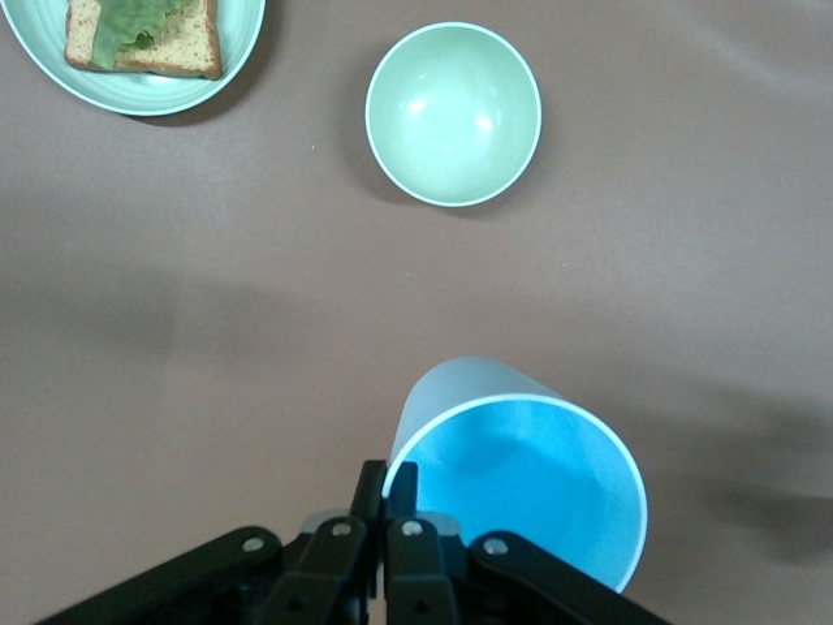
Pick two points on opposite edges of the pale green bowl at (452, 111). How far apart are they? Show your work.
Actual span ≈ 13.5 cm
Edges: (366, 114), (540, 114)
Apparent span = 540 - 366 = 174 px
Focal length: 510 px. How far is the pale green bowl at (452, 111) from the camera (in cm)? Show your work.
Distance = focal length × actual span / apparent span = 510 × 13.5 / 174 = 39.6 cm
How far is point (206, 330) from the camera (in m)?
0.454
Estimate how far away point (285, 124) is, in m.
0.429
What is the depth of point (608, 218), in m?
0.461
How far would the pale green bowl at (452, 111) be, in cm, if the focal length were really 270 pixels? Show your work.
Distance = focal length × actual span / apparent span = 270 × 13.5 / 174 = 20.9 cm
